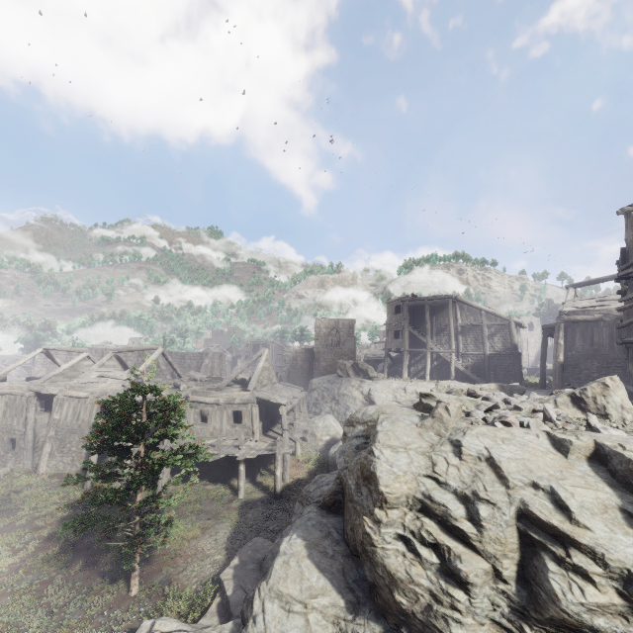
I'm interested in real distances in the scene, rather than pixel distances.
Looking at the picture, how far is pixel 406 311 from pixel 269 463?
2055cm

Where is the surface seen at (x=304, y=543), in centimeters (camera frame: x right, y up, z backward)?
(-36, -652, -909)

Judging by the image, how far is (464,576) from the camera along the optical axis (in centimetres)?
606

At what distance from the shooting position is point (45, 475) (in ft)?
70.1

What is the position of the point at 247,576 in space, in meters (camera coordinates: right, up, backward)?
(-2.34, -8.84, -10.78)

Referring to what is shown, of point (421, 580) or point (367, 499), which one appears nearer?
point (421, 580)

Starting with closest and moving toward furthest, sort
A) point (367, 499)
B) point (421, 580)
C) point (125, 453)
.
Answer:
point (421, 580) < point (367, 499) < point (125, 453)

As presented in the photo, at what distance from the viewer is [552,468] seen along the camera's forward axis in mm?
6855

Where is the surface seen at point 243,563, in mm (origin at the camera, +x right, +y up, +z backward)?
(-2692, -9137, -11719)

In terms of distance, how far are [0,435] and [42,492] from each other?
295 inches

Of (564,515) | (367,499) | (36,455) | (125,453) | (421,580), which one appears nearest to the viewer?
(564,515)

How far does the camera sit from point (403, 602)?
6.54m

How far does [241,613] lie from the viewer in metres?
8.54

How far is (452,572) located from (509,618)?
1.12 m

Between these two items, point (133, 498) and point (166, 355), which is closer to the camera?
point (133, 498)

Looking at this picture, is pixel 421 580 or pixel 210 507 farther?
pixel 210 507

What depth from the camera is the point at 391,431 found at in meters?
8.58

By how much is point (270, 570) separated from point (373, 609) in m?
2.92

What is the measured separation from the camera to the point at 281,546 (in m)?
9.18

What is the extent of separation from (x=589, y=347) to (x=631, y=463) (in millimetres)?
18267

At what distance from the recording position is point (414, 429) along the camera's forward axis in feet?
28.4

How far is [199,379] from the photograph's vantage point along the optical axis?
29.1 m

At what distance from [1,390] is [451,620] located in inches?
1233
